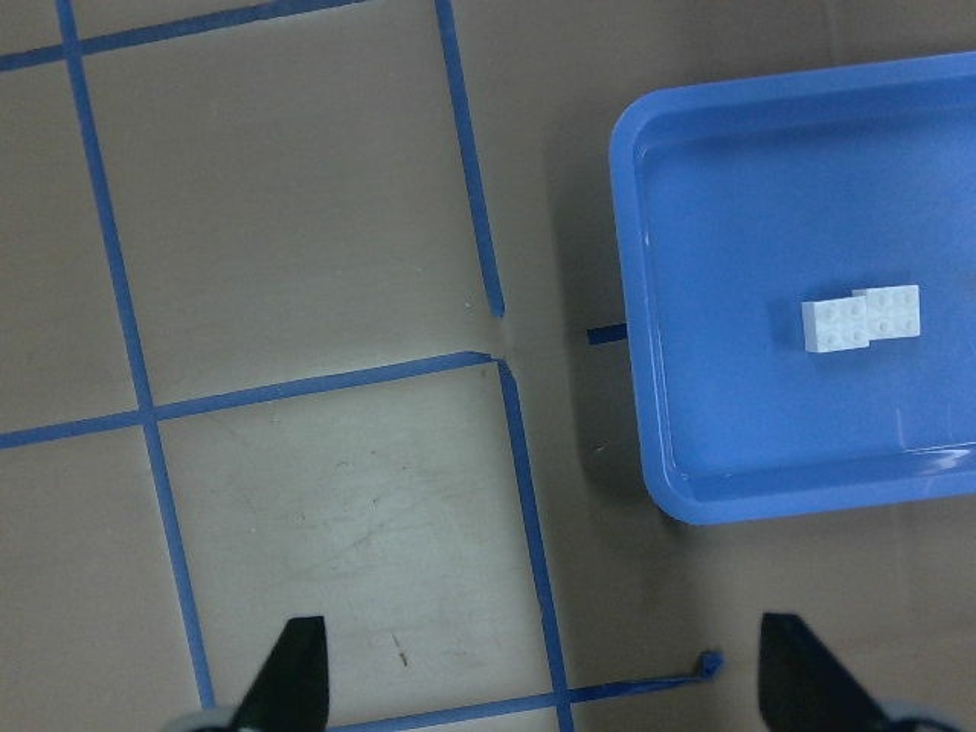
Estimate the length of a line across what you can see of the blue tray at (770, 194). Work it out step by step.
Physical size ≈ 26.5 cm
Edge pixels: (789, 76), (835, 508)
Size in the image = √((835 − 789)² + (508 − 76)²) = 434 px
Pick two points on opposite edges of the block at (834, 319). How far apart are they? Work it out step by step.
Physical size ≈ 3.2 cm
Edge pixels: (833, 300), (838, 350)
Size in the image = √((838 − 833)² + (350 − 300)²) = 50 px
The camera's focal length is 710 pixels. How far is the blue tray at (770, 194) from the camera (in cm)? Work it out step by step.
Distance = focal length × physical size / size in the image = 710 × 26.5 / 434 = 43.4 cm
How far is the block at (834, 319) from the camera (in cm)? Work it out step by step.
Distance = focal length × physical size / size in the image = 710 × 3.2 / 50 = 45.4 cm
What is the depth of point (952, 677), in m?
0.479
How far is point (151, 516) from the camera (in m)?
0.480
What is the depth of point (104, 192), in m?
0.464
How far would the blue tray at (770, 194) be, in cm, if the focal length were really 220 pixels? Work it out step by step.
Distance = focal length × physical size / size in the image = 220 × 26.5 / 434 = 13.4 cm
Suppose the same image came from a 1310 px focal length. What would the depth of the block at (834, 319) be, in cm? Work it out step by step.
Distance = focal length × physical size / size in the image = 1310 × 3.2 / 50 = 83.8 cm
